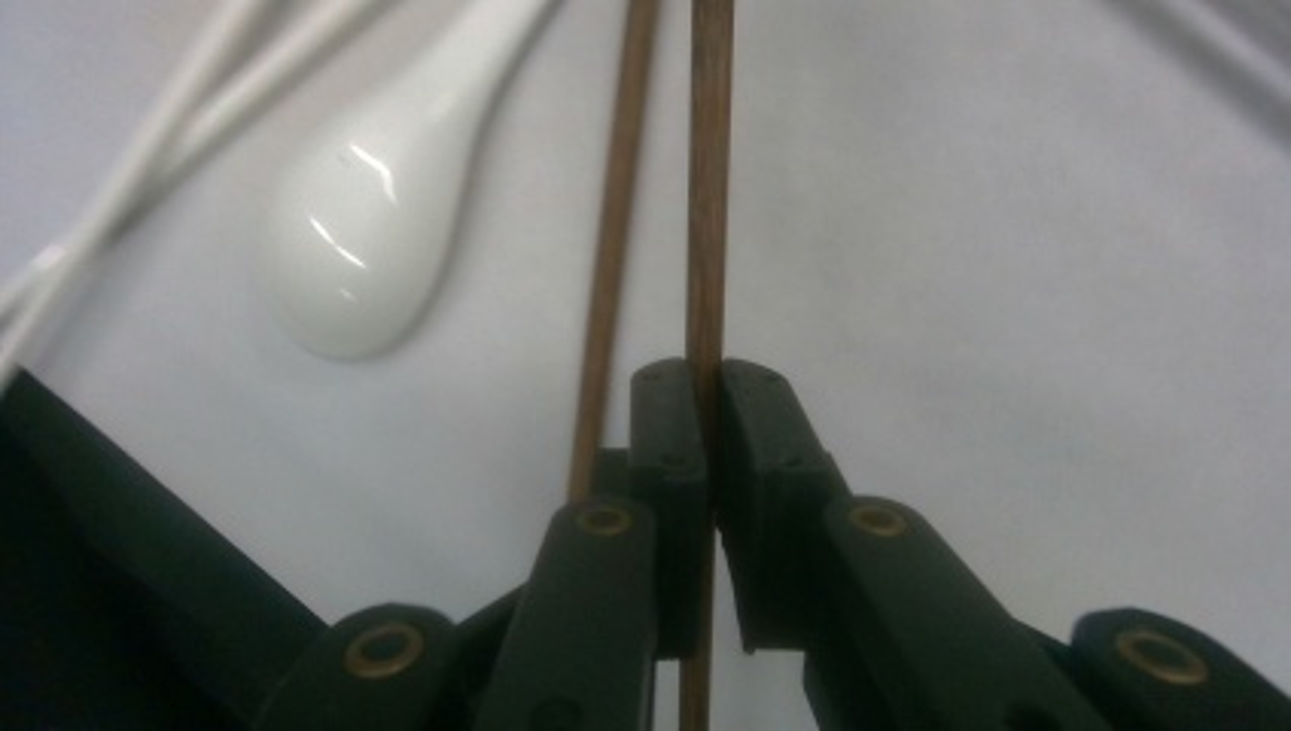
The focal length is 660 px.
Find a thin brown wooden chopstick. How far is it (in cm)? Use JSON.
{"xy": [589, 424], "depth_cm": 14.9}
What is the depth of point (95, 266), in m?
0.15
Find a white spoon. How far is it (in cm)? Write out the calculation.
Pixel: (363, 214)
Endpoints: (328, 131), (460, 187)
Apparent size = √((460 - 328)² + (187 - 131)²) = 143 px
Physical size ≈ 3.3 cm
Distance from the camera = focal length · physical size / apparent size = 660 · 3.3 / 143 = 15.2 cm
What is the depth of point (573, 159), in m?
0.15
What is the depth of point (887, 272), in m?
0.14
